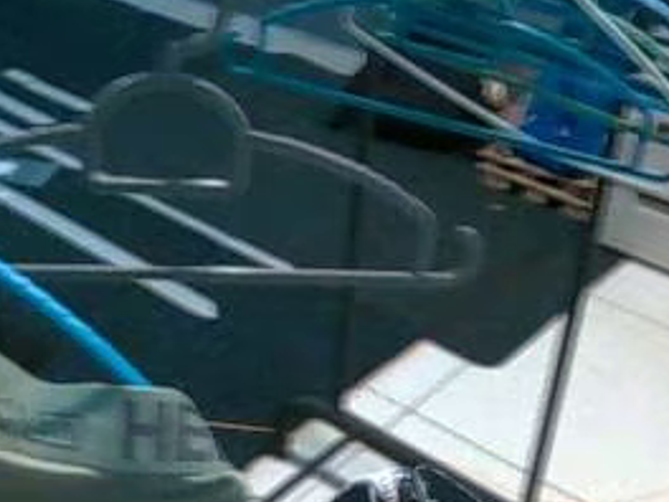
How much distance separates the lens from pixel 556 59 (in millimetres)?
801

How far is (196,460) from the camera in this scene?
15.27 inches

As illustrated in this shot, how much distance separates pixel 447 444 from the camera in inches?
60.48

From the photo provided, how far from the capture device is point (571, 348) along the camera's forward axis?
1131 millimetres

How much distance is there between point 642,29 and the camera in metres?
0.812
